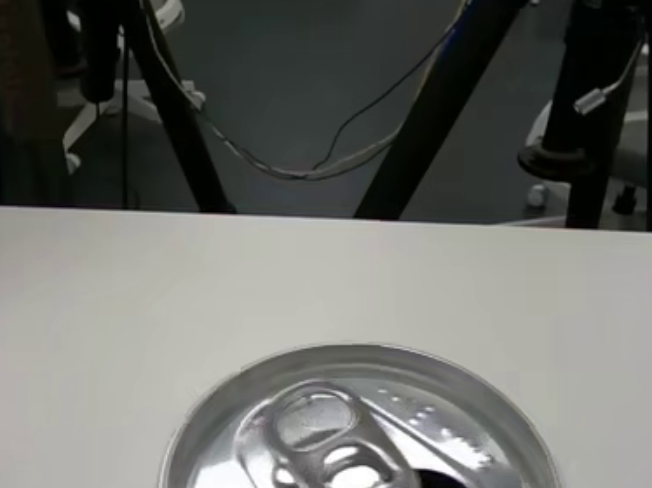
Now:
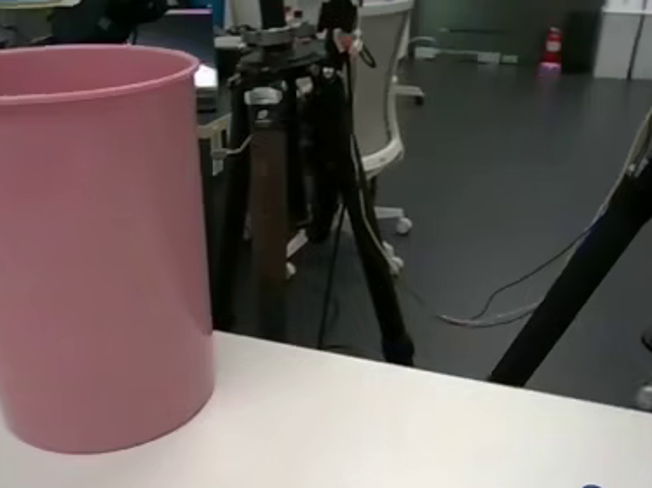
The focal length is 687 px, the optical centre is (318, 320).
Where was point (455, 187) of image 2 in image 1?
[245, 54]
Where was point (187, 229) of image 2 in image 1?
out of view
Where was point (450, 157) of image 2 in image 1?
[234, 23]
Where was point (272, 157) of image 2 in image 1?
out of view
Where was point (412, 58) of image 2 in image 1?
out of view
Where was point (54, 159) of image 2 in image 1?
out of view
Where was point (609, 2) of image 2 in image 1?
out of view
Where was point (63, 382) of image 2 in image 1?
out of view
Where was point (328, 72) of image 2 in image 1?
out of view
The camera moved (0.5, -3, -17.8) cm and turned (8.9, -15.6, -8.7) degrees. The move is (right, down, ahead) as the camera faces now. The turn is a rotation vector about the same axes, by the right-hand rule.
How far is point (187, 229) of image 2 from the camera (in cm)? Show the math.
In image 1: out of view, so can't triangulate
Depth by eye ≈ 40.3 cm
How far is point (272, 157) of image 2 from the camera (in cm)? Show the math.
In image 1: out of view, so can't triangulate
Depth by eye ≈ 83.0 cm
